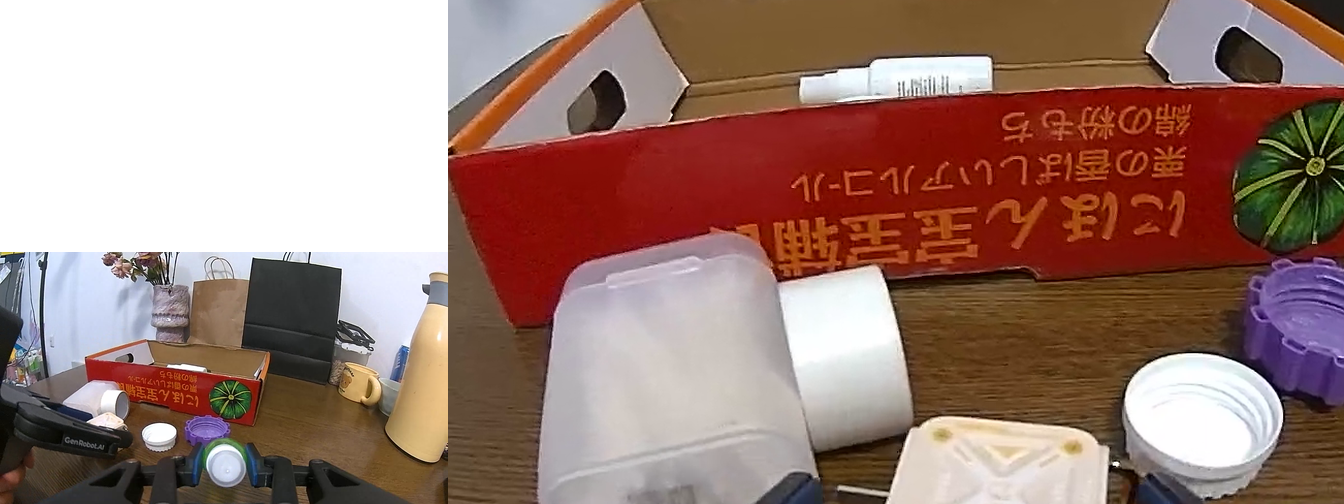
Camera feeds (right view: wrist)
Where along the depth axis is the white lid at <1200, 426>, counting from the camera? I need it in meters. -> 0.184 meters
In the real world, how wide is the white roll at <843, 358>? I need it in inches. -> 1.0 inches
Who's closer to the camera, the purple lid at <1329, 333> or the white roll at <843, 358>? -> the white roll
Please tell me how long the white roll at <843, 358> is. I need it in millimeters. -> 42 millimeters
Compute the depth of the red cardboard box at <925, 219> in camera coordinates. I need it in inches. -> 9.5 inches
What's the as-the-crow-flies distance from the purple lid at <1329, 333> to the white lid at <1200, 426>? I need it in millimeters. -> 58 millimeters
